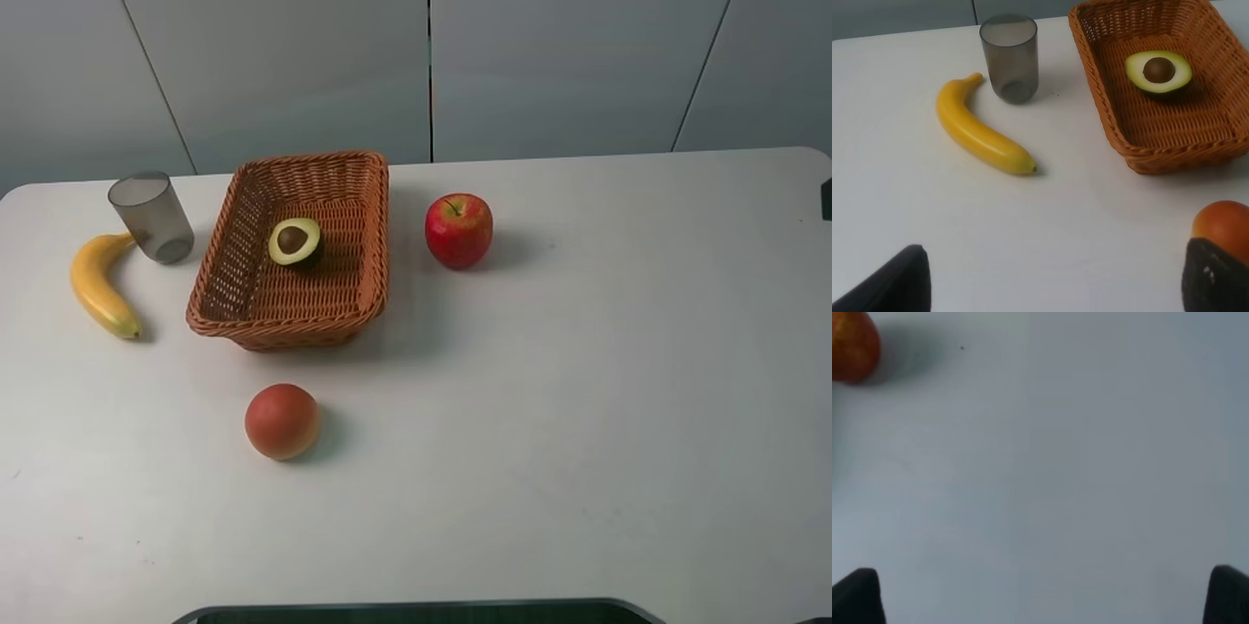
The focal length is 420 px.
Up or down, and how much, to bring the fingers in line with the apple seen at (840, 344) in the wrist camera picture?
up 3.2 cm

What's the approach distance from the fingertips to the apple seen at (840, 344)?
30.4 cm

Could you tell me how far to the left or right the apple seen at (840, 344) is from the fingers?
left 16.5 cm

